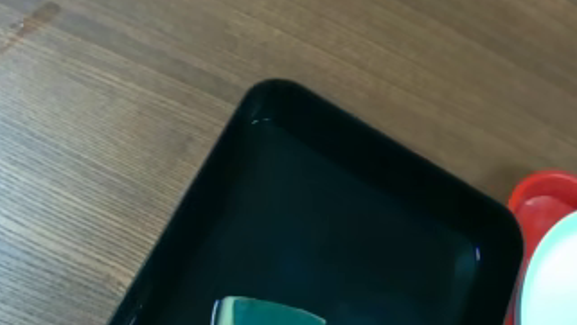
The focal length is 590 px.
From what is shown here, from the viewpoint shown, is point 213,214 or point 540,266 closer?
point 213,214

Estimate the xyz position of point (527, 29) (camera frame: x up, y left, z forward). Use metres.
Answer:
(0.107, -0.193, 0.467)

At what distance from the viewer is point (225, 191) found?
1.118 feet

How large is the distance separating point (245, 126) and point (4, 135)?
0.13 metres

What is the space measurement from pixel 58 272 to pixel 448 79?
11.40 inches

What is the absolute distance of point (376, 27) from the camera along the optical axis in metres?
0.42

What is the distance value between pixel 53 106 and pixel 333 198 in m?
0.17

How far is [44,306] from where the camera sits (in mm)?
294

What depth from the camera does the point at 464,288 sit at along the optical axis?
35.6cm

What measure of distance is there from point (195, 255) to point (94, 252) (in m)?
0.05

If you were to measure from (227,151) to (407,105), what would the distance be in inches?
5.60

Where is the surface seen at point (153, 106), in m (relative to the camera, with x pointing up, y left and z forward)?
(0.033, 0.080, 0.354)

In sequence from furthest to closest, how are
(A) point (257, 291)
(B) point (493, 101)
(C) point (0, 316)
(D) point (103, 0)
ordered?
(B) point (493, 101), (D) point (103, 0), (A) point (257, 291), (C) point (0, 316)

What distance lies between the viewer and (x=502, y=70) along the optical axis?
0.44 m

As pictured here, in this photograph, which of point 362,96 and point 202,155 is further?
point 362,96

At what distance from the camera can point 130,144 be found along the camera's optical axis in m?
0.34

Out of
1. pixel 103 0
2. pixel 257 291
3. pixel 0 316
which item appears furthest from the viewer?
pixel 103 0

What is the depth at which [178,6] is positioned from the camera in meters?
0.39

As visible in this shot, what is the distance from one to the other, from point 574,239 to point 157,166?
0.28 metres

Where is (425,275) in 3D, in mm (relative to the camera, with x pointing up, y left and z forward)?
(-70, -84, 353)

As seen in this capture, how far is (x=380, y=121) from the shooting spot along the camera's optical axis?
1.293ft

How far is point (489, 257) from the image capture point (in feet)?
1.16

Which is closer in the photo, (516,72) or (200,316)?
(200,316)
